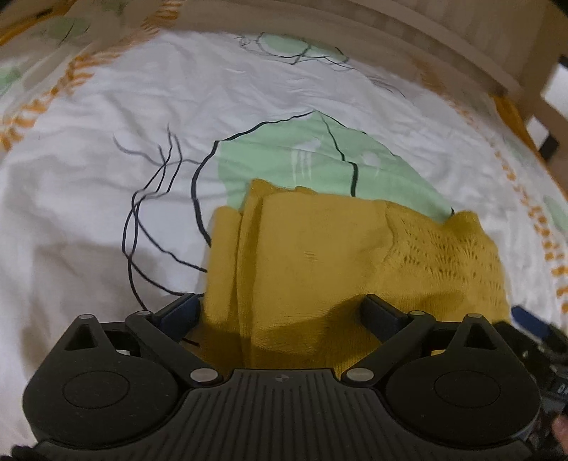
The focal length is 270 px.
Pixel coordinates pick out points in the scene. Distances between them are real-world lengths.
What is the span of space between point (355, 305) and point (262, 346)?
0.172ft

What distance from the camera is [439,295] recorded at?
139mm

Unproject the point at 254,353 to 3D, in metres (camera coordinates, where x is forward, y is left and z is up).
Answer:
(0.118, 0.013, -0.056)

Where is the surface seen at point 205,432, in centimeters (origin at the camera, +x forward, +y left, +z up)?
(4.1, 1.5, -3.9)

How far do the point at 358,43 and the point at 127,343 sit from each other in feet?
2.898

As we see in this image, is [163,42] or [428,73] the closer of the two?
[163,42]

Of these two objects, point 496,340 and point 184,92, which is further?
point 184,92

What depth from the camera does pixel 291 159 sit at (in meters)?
0.233

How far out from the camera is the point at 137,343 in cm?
7.8

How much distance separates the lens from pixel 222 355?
0.120 m

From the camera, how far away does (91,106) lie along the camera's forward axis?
0.228 m

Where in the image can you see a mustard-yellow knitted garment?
[320, 262]

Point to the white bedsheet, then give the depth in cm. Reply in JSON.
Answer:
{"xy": [89, 199], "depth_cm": 15.8}

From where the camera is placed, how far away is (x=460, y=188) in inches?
10.60

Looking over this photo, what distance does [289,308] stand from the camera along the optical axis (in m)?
0.130

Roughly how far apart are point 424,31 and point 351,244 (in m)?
1.026

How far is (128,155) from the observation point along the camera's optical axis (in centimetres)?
20.1

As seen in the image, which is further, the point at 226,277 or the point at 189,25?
the point at 189,25

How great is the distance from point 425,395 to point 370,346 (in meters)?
0.082
